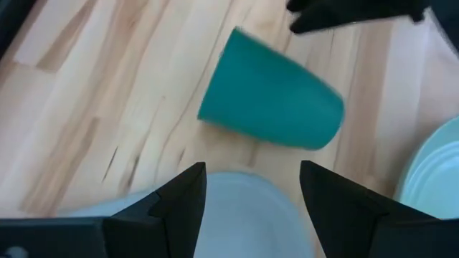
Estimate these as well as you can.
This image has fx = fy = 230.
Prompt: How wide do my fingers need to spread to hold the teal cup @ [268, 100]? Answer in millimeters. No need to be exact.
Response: 62 mm

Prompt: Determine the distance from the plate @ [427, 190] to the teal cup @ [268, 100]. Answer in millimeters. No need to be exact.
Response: 191 mm

